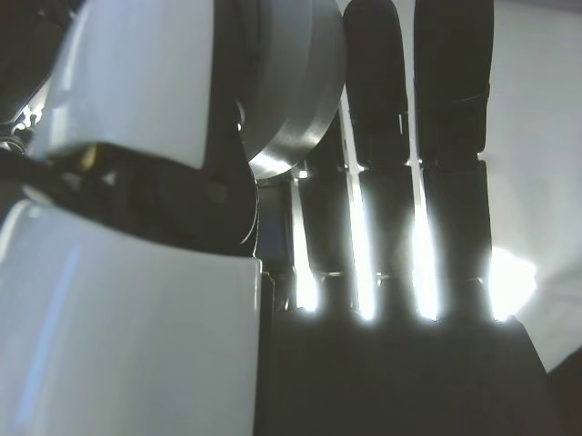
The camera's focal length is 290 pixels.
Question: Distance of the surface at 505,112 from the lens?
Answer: 26.1 cm

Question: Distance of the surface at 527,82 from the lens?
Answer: 24.9 cm

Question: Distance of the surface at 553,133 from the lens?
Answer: 24.8 cm

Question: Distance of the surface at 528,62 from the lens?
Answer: 24.6 cm

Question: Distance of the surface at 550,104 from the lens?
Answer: 24.6 cm

